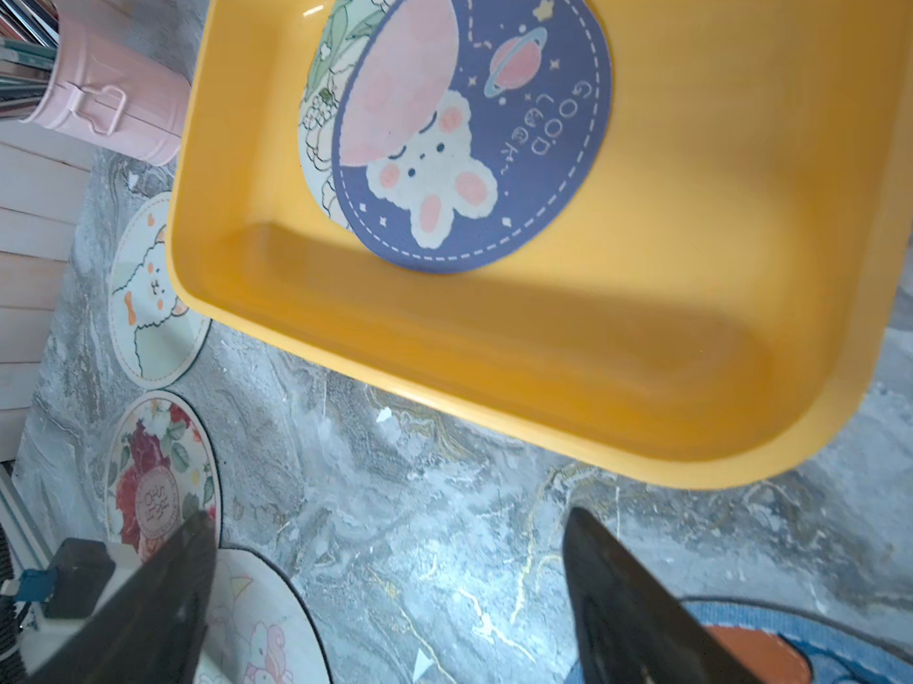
lateral correction for the dark blue coaster seen at (477, 92): right 4.3 cm
the dark blue coaster seen at (477, 92) distance from viewpoint: 24.7 cm
hand-cam up/down offset from the gripper's centerline to the dark blue coaster seen at (477, 92): up 6.8 cm
